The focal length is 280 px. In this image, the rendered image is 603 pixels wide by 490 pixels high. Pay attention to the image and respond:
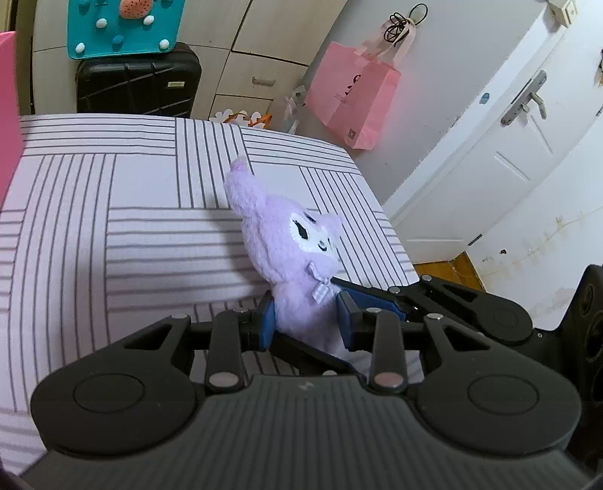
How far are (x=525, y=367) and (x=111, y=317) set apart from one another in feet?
0.60

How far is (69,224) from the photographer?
14.0cm

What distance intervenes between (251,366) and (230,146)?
201 millimetres

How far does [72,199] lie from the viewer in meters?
0.15

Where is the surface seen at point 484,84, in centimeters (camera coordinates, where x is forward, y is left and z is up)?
(48.5, -41.8, 34.3)

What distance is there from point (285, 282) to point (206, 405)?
0.329 feet

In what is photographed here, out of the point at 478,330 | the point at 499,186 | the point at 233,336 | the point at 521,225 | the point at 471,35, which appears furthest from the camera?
the point at 521,225

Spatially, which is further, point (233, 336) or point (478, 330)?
point (478, 330)

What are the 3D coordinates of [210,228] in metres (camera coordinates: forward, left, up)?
(0.195, 0.067, 0.003)

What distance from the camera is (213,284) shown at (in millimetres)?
171

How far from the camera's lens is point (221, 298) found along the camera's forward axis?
0.551ft

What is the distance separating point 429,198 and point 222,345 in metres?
0.88

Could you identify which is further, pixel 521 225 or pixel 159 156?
pixel 521 225

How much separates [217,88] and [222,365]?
3.486 feet

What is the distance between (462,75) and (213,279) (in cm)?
70.3

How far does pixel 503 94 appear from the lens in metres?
0.51

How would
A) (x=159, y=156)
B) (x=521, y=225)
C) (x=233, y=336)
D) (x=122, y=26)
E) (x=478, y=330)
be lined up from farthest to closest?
(x=521, y=225)
(x=122, y=26)
(x=159, y=156)
(x=478, y=330)
(x=233, y=336)

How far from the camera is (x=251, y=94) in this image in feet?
3.29

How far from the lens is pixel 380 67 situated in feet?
2.13

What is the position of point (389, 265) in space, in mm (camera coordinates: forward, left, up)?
(263, -83, -31)

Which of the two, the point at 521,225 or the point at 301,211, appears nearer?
the point at 301,211

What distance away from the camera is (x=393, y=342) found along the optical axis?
0.08 meters

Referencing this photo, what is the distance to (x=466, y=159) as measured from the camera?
70.5 centimetres
